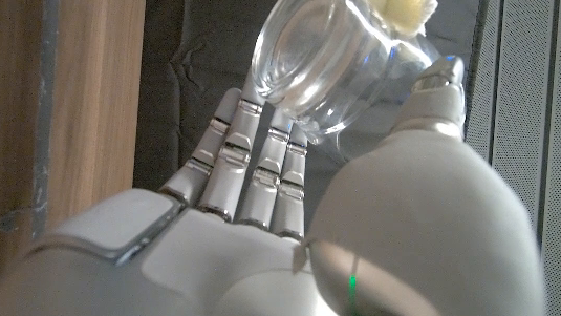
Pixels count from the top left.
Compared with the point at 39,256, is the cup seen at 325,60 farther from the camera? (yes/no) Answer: Yes.
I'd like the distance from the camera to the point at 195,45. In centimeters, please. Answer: Maybe 45.5cm.
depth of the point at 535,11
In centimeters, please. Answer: Roughly 101.4cm.
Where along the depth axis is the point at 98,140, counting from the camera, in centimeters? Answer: About 27.3cm.
